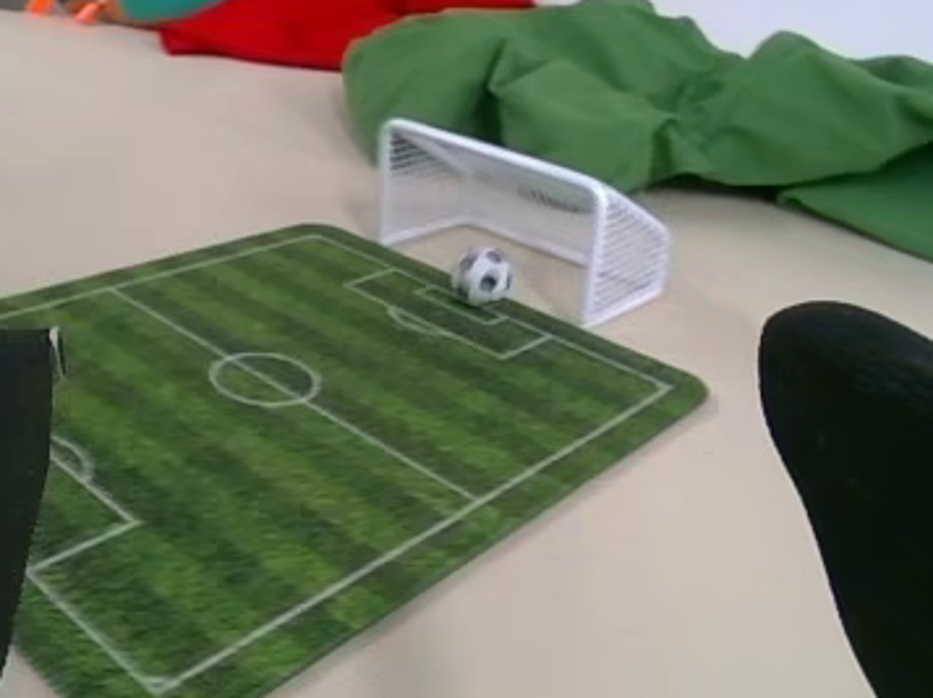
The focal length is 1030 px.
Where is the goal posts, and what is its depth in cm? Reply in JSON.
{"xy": [521, 207], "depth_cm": 44.7}
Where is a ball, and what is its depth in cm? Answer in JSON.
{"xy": [484, 278], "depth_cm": 40.4}
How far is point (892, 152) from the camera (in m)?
0.517
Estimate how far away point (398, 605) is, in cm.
23.4
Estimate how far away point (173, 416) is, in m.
0.302
